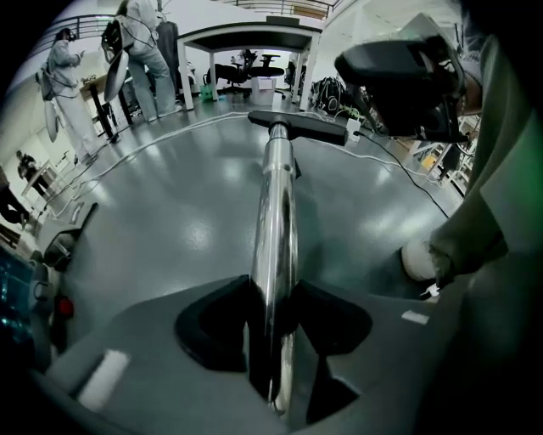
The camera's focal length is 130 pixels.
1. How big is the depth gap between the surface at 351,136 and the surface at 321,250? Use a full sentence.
Seen from the camera, the surface at 351,136 lies further off than the surface at 321,250 by about 38.3 cm.
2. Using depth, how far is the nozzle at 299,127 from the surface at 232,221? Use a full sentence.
Measured point to point, the nozzle at 299,127 and the surface at 232,221 are 22.2 cm apart.
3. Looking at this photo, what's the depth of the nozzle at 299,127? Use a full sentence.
The estimated depth of the nozzle at 299,127 from the camera is 21.8 cm.
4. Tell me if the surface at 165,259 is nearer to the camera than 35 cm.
yes
